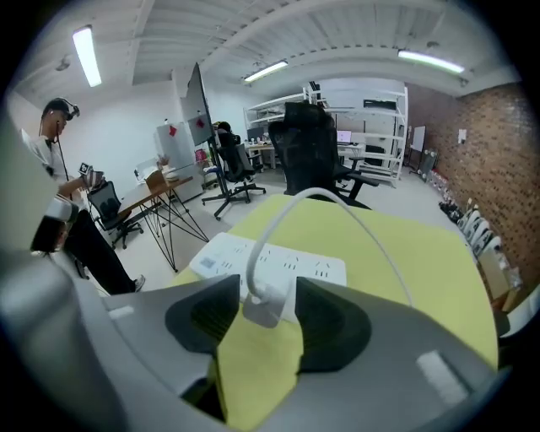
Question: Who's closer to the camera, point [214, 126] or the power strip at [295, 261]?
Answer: The power strip at [295, 261], it seems.

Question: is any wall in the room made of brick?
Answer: Yes, the wall on the right is brick.

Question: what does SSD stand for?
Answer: solid-state drive

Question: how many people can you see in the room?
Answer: There is one person, over on the left.

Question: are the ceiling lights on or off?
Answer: switched on

